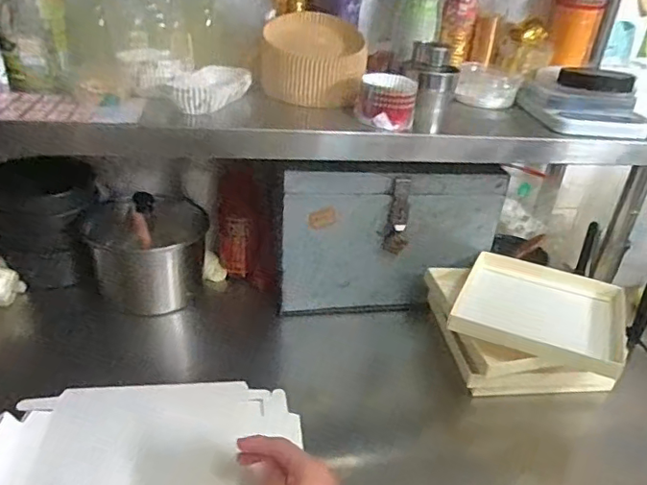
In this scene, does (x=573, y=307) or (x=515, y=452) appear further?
(x=515, y=452)

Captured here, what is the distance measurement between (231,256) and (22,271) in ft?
1.06

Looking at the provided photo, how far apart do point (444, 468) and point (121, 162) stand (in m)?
0.81

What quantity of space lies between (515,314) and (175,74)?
57.4 centimetres

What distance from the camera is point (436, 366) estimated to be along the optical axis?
0.99m

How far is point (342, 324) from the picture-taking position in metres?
0.93

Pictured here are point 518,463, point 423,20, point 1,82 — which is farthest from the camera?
point 518,463

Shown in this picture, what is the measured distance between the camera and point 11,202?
0.89 meters

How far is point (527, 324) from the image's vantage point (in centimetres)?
73.3

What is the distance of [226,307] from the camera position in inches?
38.55

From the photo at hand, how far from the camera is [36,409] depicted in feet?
2.15

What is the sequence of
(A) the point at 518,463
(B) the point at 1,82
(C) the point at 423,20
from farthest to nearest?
(A) the point at 518,463 → (C) the point at 423,20 → (B) the point at 1,82

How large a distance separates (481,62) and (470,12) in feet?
0.29

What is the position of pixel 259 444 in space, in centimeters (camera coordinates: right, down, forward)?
(-6.1, 19.6, 50.8)

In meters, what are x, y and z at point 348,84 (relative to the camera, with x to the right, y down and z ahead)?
(0.039, -0.219, 0.796)

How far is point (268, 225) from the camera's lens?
0.96m

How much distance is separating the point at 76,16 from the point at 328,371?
65.3cm

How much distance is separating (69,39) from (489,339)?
0.71 metres

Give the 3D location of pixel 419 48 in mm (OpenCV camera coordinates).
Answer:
(144, -282, 829)

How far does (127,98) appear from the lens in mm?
734

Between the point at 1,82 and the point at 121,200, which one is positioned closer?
the point at 1,82

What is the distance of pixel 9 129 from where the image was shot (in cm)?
112.6

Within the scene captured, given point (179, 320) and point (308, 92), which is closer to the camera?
point (308, 92)
